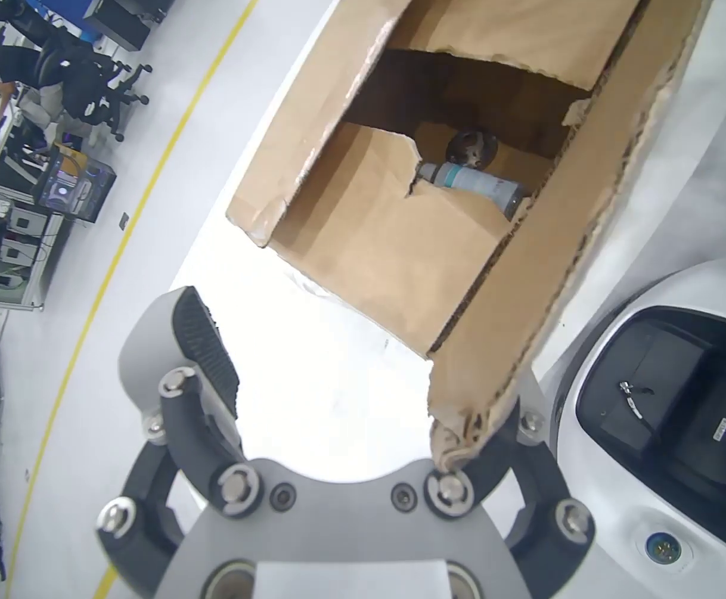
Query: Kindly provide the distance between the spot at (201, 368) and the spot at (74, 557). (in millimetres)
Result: 3345
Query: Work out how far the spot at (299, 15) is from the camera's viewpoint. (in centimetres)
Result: 147.0
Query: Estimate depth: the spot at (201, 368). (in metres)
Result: 0.084
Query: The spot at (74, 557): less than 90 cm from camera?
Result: no
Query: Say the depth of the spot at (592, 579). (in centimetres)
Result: 51.8
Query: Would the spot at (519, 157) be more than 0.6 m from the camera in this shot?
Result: no
